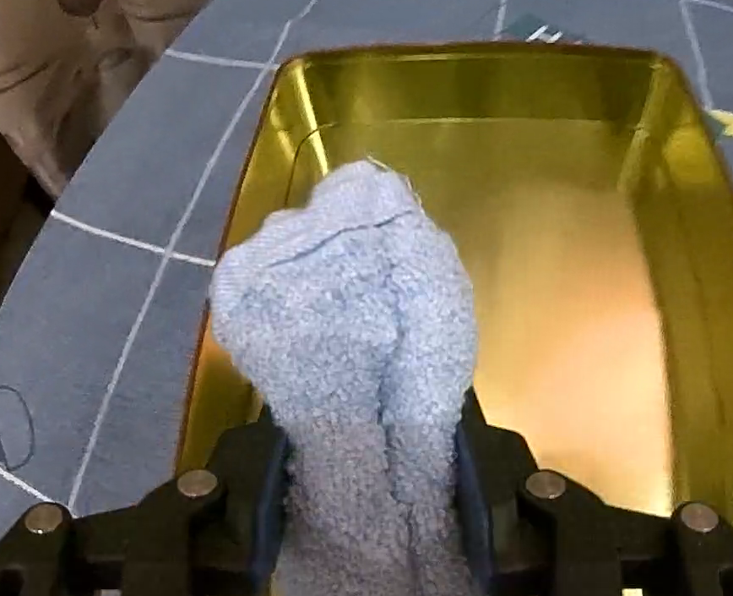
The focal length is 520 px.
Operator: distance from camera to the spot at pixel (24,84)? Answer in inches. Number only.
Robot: 16.5
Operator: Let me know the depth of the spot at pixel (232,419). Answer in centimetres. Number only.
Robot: 16.0
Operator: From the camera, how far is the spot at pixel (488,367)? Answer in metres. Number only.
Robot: 0.185
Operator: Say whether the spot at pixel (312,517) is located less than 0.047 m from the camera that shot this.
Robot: No
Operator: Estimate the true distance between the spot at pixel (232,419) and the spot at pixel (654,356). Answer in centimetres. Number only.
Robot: 15.3
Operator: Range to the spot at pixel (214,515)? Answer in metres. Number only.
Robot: 0.076
